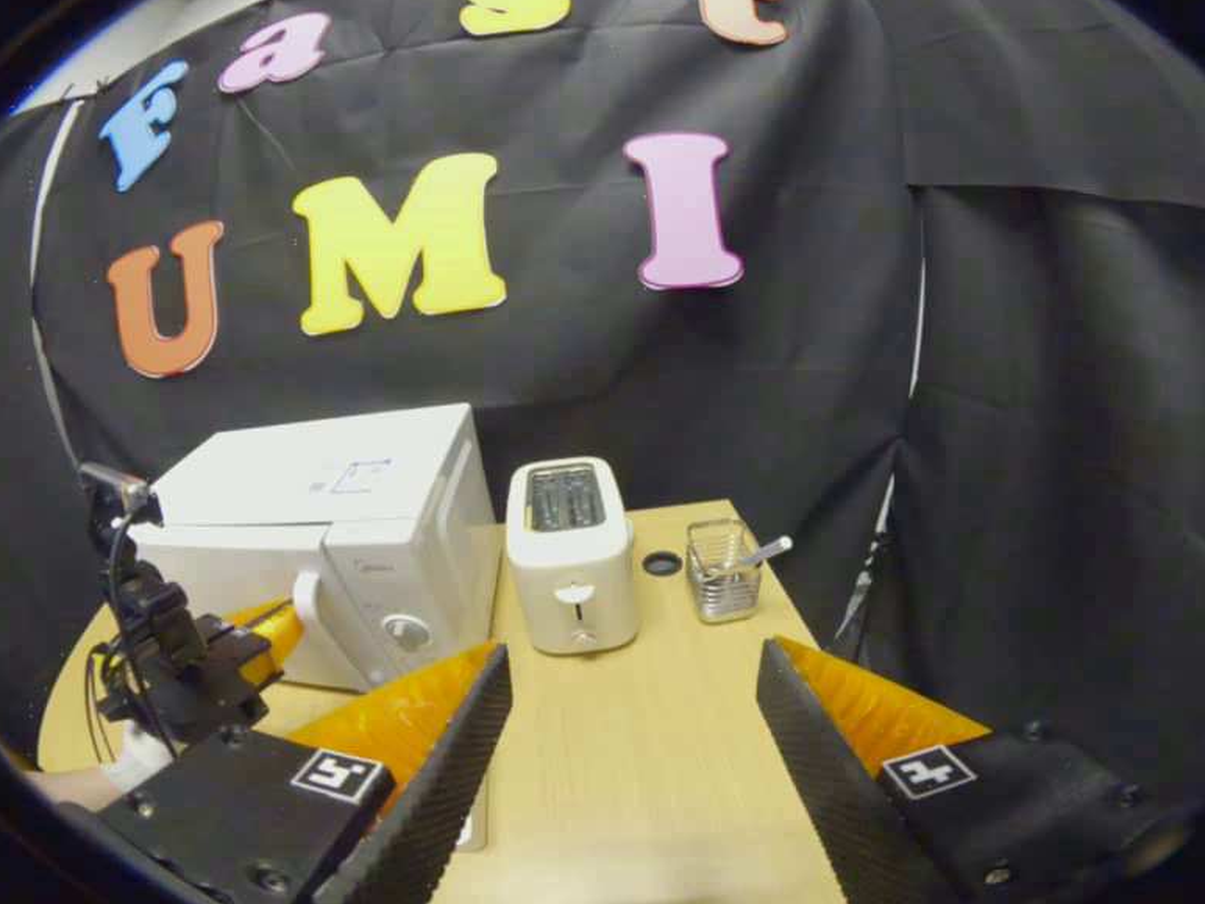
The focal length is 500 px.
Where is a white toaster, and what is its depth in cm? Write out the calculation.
Pixel: (570, 533)
Endpoints: (506, 558), (629, 553)
Size in pixels = sqrt((629 - 506)^2 + (558 - 553)^2) = 123 px
Actual size: about 12.3 cm
Depth = focal length * actual size / size in pixels = 500 * 12.3 / 123 = 50.0 cm
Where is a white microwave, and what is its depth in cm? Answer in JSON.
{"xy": [328, 512], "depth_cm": 39.0}
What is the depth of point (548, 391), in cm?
81.4
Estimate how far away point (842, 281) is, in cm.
76.6
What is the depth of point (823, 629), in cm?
121.1
